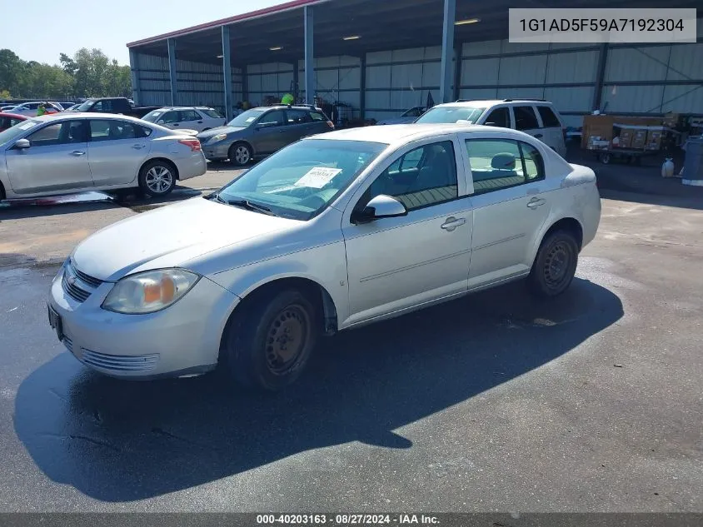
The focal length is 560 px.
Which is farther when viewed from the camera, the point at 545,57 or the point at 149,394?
the point at 545,57

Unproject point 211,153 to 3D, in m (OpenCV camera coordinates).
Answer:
(-3.83, -3.02, 15.38)

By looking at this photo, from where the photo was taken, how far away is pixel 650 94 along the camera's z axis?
2138cm

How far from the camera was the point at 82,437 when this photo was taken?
123 inches

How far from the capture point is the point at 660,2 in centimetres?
1846

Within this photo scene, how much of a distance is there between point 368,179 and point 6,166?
7.65 meters

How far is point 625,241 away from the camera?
7735mm

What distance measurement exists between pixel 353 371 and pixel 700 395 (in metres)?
2.26

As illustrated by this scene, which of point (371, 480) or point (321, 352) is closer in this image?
point (371, 480)

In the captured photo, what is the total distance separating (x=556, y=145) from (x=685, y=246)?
16.9ft

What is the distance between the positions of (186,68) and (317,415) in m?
39.8

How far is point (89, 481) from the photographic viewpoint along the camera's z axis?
2.75m

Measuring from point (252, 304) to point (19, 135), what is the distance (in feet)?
25.5

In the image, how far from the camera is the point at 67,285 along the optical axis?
3.56m

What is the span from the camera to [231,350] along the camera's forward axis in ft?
11.2

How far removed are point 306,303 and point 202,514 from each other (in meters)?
1.45

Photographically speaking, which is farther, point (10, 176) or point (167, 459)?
point (10, 176)

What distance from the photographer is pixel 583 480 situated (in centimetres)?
277

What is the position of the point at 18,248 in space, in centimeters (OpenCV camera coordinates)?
(-420, -19, 707)

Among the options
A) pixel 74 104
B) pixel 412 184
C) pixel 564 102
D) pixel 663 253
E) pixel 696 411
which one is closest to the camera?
pixel 696 411

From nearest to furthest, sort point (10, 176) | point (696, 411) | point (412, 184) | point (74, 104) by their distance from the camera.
point (696, 411)
point (412, 184)
point (10, 176)
point (74, 104)

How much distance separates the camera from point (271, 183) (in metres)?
4.39

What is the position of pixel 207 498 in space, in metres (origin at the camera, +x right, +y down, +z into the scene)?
(-0.68, 1.11, 2.65)
